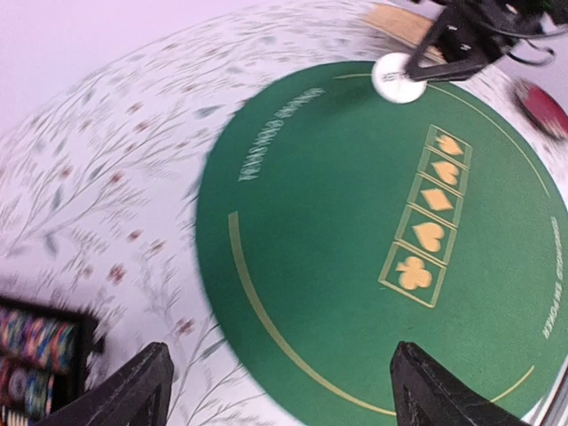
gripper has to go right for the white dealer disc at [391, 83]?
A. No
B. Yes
B
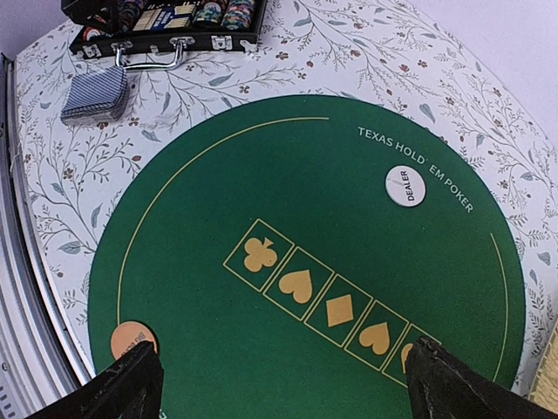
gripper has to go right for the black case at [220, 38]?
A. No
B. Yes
A
